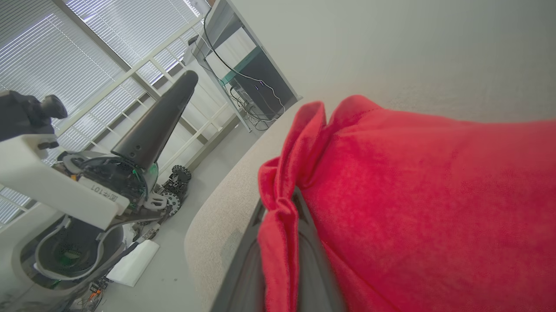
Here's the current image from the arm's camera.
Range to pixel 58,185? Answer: It's 4.4 inches away.
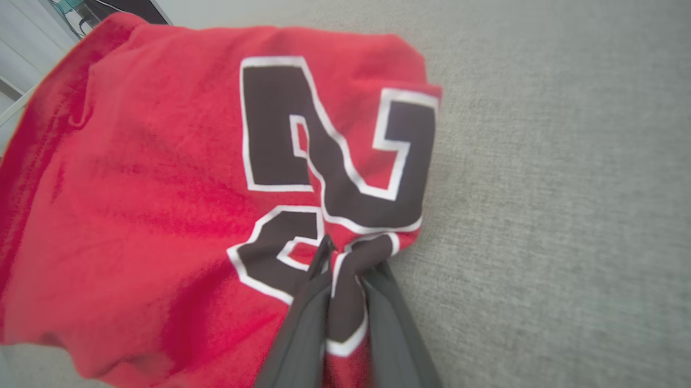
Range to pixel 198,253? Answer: It's 3.7 inches away.
